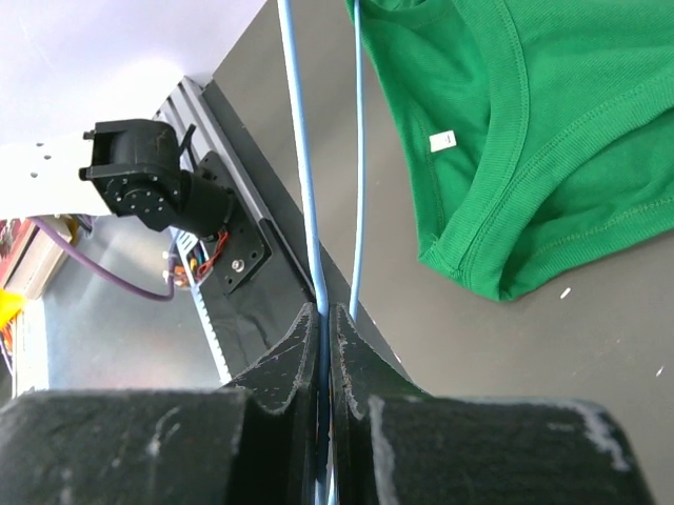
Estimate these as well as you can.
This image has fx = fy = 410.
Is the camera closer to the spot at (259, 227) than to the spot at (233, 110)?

yes

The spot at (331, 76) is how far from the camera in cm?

44.4

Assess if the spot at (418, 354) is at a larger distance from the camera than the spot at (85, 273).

no

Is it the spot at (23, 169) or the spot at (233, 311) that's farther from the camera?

spot at (233, 311)

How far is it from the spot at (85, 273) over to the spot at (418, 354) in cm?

59.8

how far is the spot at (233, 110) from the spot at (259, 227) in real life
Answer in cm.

20.6

